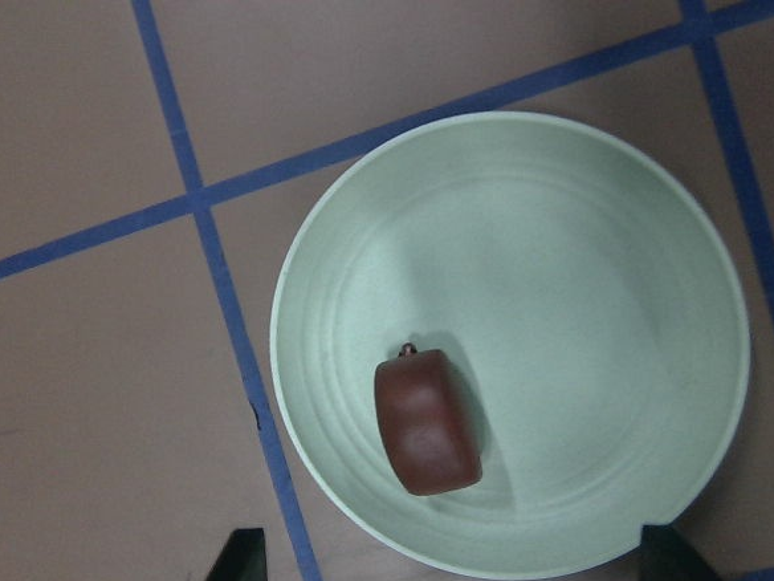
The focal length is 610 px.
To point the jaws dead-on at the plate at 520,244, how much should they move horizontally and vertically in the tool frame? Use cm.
4.2 to the right, then 7.9 up
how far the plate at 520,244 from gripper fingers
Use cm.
15.6
